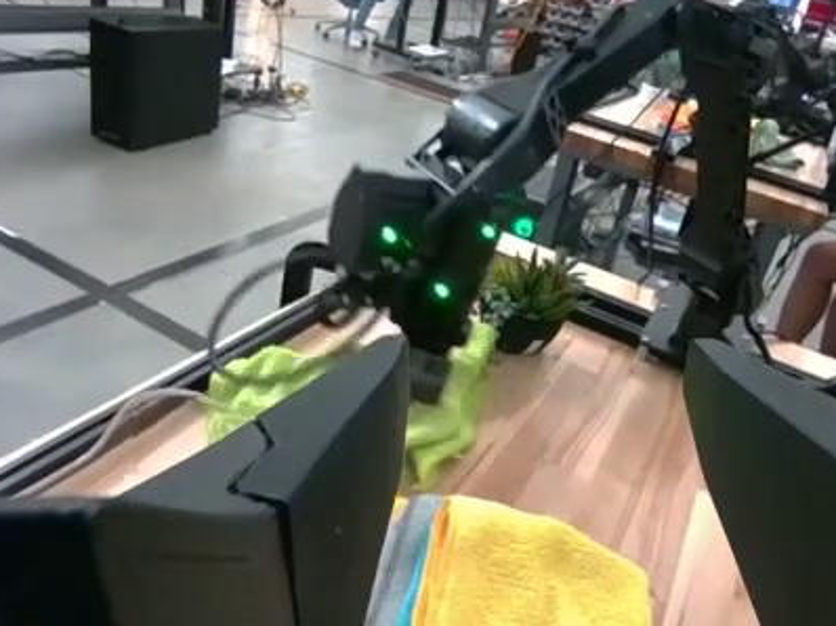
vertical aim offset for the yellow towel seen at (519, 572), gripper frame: down 260mm
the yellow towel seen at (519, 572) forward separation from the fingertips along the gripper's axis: 217mm
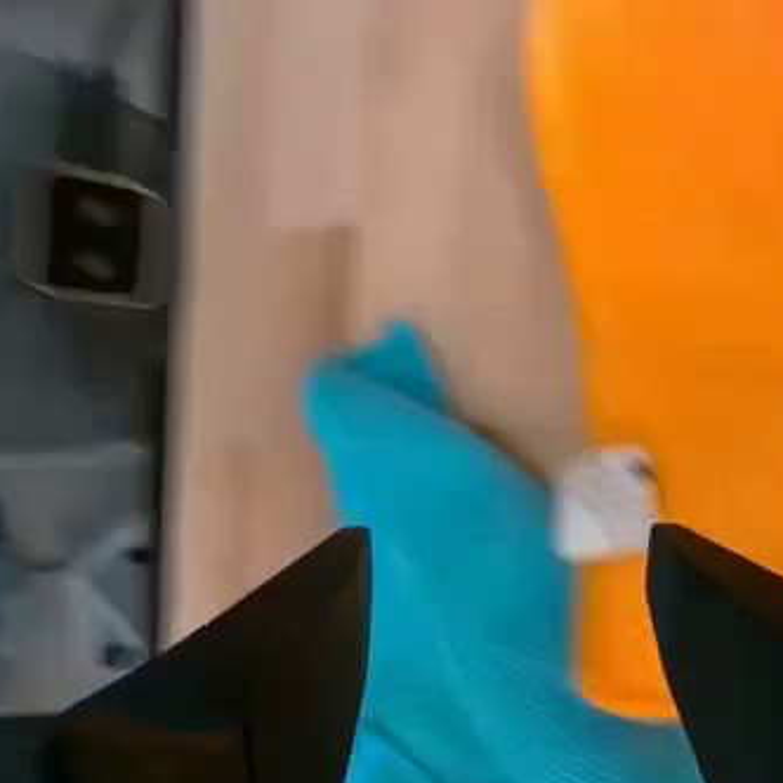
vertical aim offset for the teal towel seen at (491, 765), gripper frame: down 83mm
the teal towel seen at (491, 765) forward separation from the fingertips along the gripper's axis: 46mm
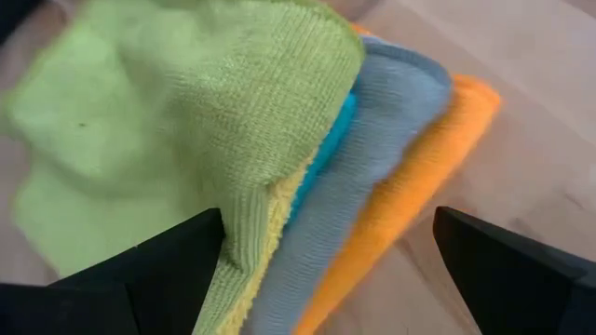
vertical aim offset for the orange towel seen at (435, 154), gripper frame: up 17mm
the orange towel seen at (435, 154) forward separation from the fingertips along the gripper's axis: 24mm
